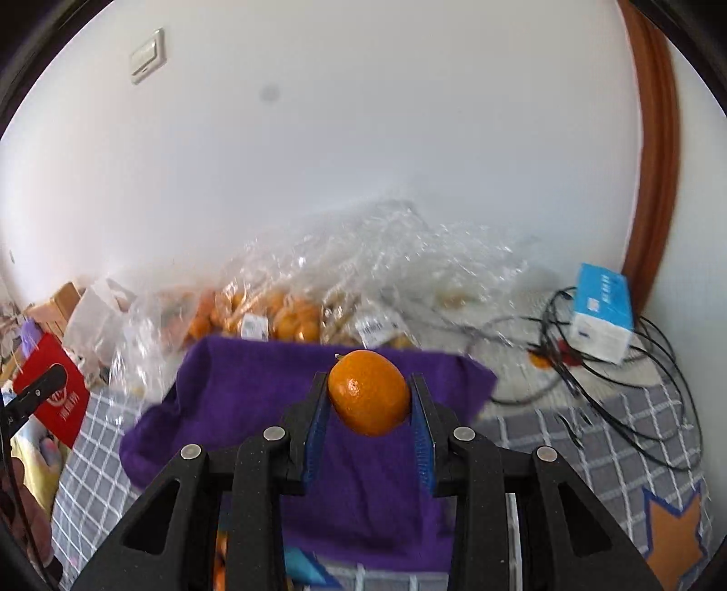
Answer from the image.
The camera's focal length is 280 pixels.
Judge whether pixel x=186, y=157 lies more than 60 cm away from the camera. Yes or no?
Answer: no
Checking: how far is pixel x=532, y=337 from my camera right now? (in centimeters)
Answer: Depth: 31.5 cm.
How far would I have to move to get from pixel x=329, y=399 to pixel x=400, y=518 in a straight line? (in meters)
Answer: My estimate is 0.161 m.
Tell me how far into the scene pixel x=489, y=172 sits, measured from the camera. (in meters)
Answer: Looks like 0.319 m.
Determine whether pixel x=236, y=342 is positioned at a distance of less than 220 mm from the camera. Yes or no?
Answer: no
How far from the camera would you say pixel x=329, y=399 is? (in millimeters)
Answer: Looks like 106 mm.
